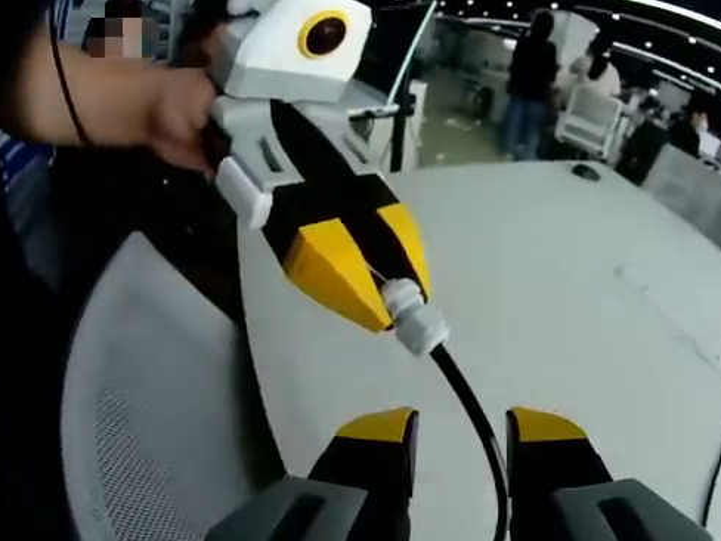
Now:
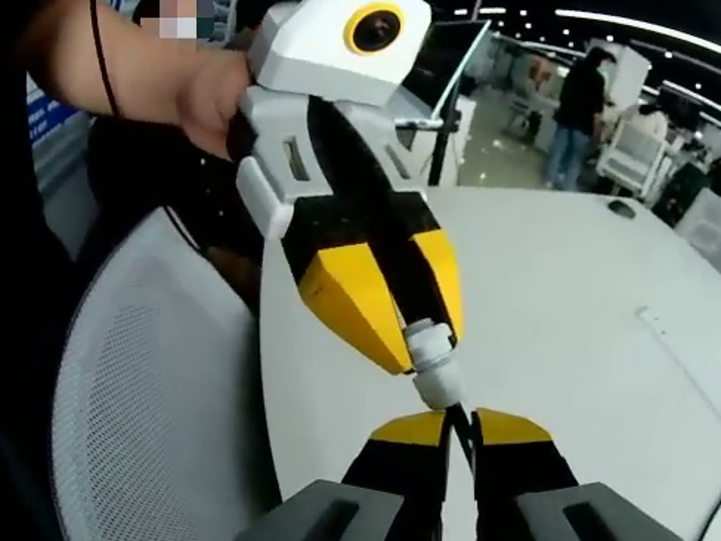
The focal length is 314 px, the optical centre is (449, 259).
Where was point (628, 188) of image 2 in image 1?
[588, 151]
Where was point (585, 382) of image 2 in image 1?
[574, 342]
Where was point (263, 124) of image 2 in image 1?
[235, 129]
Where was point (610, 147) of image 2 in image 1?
[566, 113]
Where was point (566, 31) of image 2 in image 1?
[510, 4]
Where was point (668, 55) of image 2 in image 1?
[615, 17]
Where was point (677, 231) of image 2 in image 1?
[644, 189]
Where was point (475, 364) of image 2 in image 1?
[465, 339]
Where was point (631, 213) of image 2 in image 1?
[596, 176]
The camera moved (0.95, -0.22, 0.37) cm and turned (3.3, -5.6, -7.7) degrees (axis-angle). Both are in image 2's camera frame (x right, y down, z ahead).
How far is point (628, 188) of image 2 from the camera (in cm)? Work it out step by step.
In image 1: (588, 151)
Lens distortion: too large to triangulate
Depth ≈ 235.2 cm
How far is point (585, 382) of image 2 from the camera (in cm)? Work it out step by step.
In image 1: (574, 342)
Lens distortion: too large to triangulate
Depth ≈ 35.5 cm
